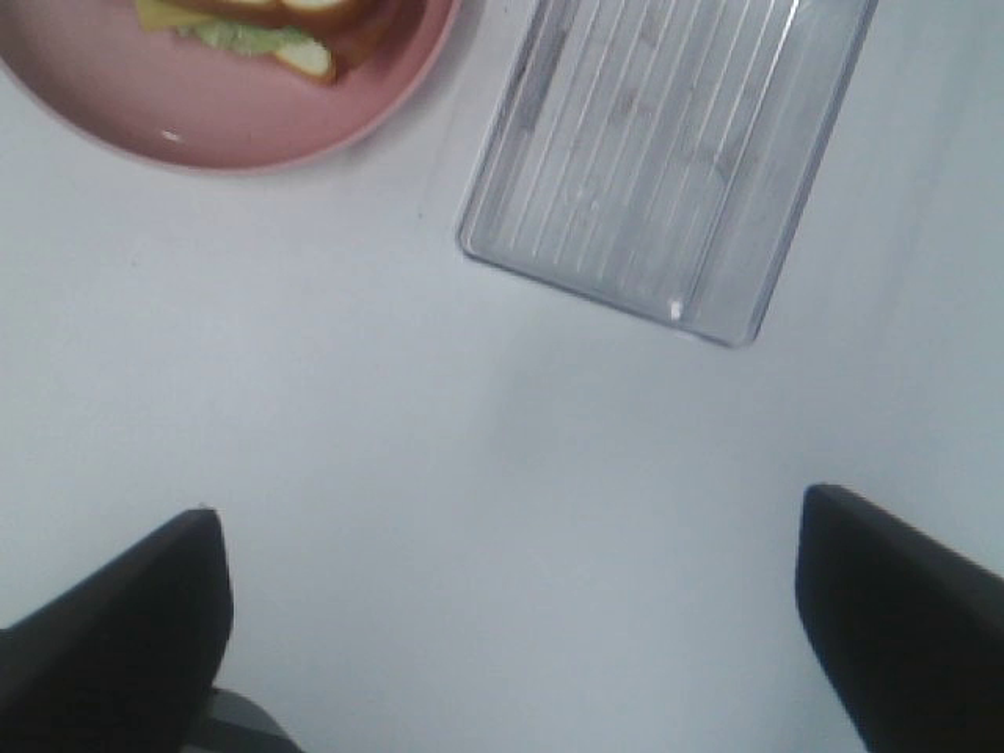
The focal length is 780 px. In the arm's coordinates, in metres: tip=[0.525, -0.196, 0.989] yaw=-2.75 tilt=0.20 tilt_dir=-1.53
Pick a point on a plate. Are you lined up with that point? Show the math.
Plate: pixel (165, 98)
Spot straight below the gripper: (451, 322)
Offset right in the picture: about -0.124 m
Offset up in the picture: about 0.099 m
Picture right, in the arm's axes = (cos(yaw), sin(yaw)) = (cos(-2.75), sin(-2.75)) = (-0.924, -0.382)
Picture up, in the arm's axes = (-sin(yaw), cos(yaw)) = (0.382, -0.924)
Move = offset right * picture right + offset up * picture up = -0.124 * (-0.924, -0.382) + 0.099 * (0.382, -0.924) = (0.152, -0.044) m
New position = tip + move = (0.525, -0.196) + (0.152, -0.044) = (0.677, -0.240) m
Length of the move = sqrt(0.152^2 + (-0.044)^2) = 0.158 m
Lined up (within 0.02 m)? 0.158 >= 0.02, so no
